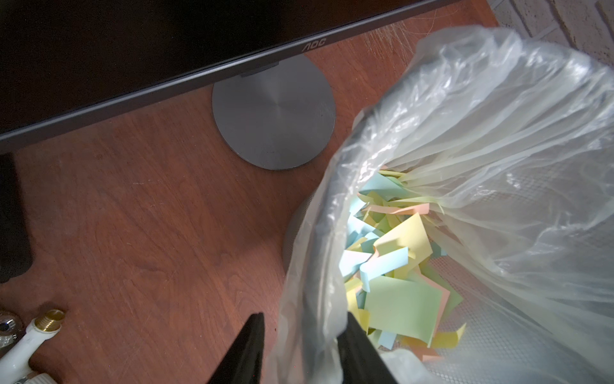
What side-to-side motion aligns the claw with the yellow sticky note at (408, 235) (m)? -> Right 0.111 meters
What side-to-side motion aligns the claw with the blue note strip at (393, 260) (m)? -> Right 0.089 meters
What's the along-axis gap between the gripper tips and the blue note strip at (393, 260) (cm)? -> 10.0 centimeters
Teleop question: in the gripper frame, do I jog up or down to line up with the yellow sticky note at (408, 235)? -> Down
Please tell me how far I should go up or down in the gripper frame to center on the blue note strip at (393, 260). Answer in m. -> Down 0.063 meters
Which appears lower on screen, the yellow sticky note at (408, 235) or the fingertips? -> The fingertips
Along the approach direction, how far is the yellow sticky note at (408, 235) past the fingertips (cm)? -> 12.3 centimeters
